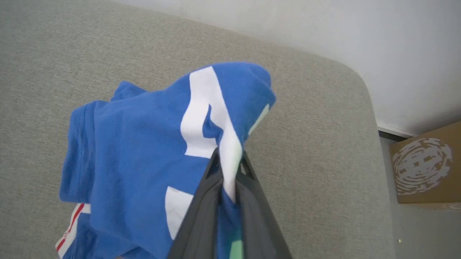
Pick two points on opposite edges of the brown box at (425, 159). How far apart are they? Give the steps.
Physical size ≈ 26.2 cm
Edge pixels: (425, 133), (425, 206)
Apparent size = 206 − 133 = 73 px
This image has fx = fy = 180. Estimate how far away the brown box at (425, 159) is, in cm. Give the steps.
Distance = focal length × physical size ÷ apparent size = 180 × 26.2 ÷ 73 = 64.6 cm
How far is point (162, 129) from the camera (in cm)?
14.4
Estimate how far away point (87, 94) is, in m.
0.229
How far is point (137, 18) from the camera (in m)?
0.315
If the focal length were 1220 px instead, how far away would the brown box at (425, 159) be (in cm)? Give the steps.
Distance = focal length × physical size ÷ apparent size = 1220 × 26.2 ÷ 73 = 437.9 cm
